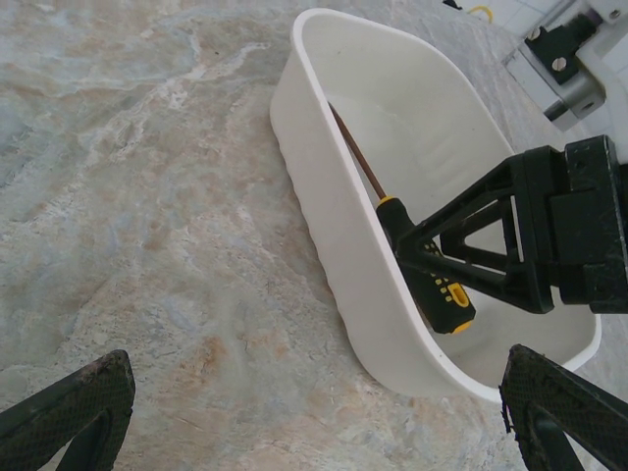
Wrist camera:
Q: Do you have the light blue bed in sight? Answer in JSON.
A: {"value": false}
